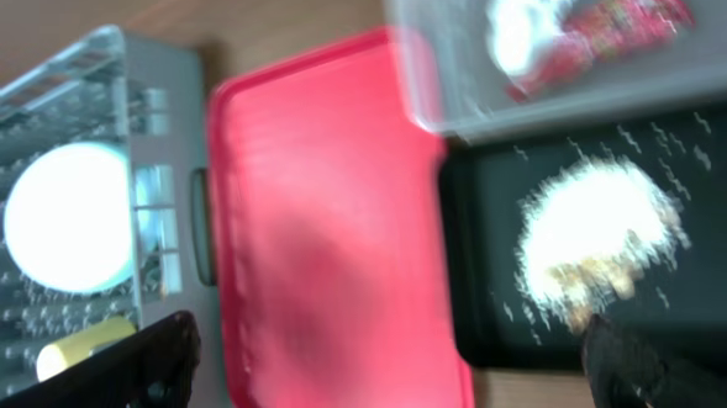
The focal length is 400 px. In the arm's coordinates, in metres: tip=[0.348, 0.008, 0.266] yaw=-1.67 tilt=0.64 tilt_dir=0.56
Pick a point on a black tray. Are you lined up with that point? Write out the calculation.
Black tray: at (722, 326)
Spot straight below the gripper: (522, 245)
Offset right in the image ≈ 0.136 m
Offset up in the image ≈ -0.051 m
Image right, in the arm's axes = (cos(yaw), sin(yaw)) = (cos(-1.67), sin(-1.67)) = (-0.099, -0.995)
Image up, in the arm's axes = (-sin(yaw), cos(yaw)) = (0.995, -0.099)
Move = offset right × image right + offset up × image up = 0.136 × (-0.099, -0.995) + (-0.051) × (0.995, -0.099) = (-0.064, -0.130) m
Target = tip + move = (0.348, 0.008) + (-0.064, -0.130) = (0.284, -0.122) m
Length of the move = √((-0.064)² + (-0.130)²) = 0.145 m
Lined up (within 0.02 m)? 0.145 ≥ 0.02, so no
